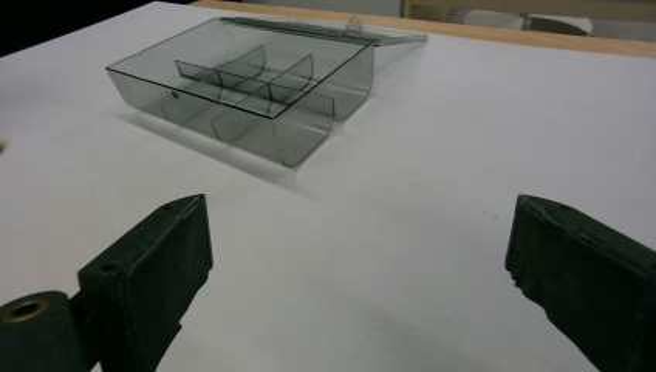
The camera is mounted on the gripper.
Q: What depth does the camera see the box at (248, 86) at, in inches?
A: 11 in
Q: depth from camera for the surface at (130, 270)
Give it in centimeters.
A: 6 cm
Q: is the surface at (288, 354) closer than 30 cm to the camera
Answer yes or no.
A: yes
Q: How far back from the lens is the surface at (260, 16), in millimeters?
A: 490 mm
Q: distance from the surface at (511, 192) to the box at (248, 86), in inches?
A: 9 in
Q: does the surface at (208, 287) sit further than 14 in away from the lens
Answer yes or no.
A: no
